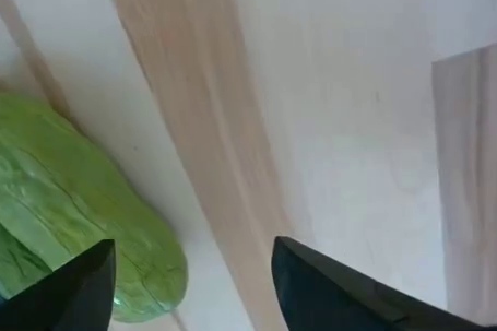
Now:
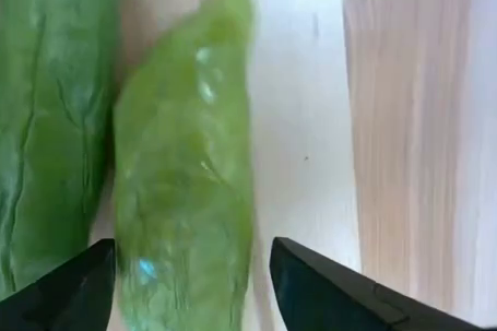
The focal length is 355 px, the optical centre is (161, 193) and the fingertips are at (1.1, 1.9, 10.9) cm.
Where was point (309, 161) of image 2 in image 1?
[139, 150]
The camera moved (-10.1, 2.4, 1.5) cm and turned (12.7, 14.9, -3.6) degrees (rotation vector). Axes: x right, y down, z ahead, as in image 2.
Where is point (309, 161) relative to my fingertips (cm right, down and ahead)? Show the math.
In image 1: (139, 150)
Lens distortion: small
Without the rotation = (139, 150) rotated by (-12.7, -14.9, 3.6) degrees = (43, 225)
Disparity in x = 43 − 309 = -266 px
Pixels from centre = 43 − 161 = -118 px
Depth = (focal length × move right − pixels from centre × move ahead) / disparity = (355 × (-10.1) − (-118) × 1.5) / (-266) = (-3585.5 − (-177)) / (-266) = -3408.5 / (-266) = 12.8 cm
Right of the camera = (x − centre x) × depth / focal length = (309 − 161) × 12.8 / 355 = 5.3 cm
Down from the camera = (y − centre y) × depth / focal length = (161 − 193) × 12.8 / 355 = -1.2 cm
Offset = (right, down, depth) − fingertips = (5.3, -1.2, 12.8) − (1.1, 1.9, 10.9) = (4.2, -3.1, 1.9) cm
Between the fingers? no
